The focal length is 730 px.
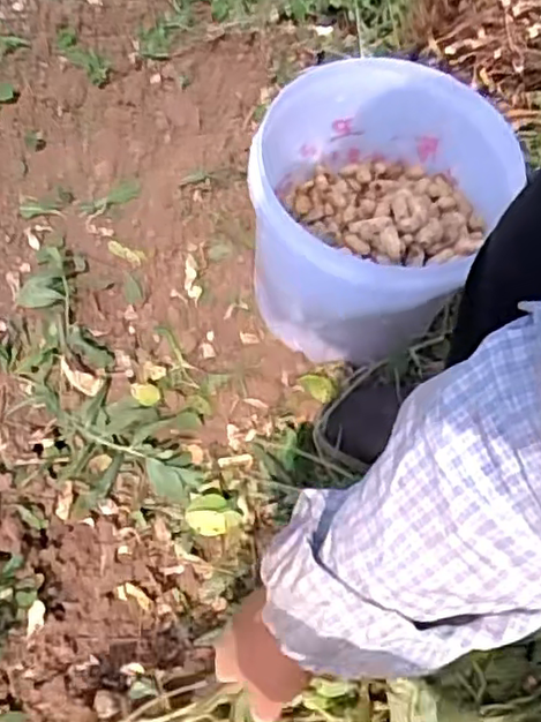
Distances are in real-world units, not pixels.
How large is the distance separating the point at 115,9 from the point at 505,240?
34.18 inches

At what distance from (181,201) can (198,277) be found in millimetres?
113

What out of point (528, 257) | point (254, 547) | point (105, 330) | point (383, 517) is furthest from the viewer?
point (105, 330)

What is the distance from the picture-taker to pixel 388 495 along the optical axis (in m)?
0.364

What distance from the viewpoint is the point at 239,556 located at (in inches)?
27.01

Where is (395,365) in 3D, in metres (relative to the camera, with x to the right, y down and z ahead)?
(0.134, 0.004, 0.798)

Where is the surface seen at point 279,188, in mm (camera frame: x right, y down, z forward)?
(10, -195, 824)

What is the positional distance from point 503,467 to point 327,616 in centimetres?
14.3

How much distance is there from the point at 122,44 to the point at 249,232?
383 mm

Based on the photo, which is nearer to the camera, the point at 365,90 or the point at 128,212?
the point at 365,90

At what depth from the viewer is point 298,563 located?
0.414 metres

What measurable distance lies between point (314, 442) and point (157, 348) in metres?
0.207

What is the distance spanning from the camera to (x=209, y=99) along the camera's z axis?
1.013 meters

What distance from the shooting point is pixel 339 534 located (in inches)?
15.97

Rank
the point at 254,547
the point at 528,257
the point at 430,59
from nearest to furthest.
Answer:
the point at 528,257, the point at 254,547, the point at 430,59

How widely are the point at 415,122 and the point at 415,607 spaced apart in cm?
54.0

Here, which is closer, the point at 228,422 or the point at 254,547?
the point at 254,547

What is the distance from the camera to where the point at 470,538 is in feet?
1.103

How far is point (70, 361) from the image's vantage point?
0.768 m

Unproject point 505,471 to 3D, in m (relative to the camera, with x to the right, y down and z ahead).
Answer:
(0.098, 0.046, 0.313)

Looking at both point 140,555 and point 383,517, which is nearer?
point 383,517

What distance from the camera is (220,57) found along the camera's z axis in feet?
3.438

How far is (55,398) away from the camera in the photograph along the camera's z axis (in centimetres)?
76.4
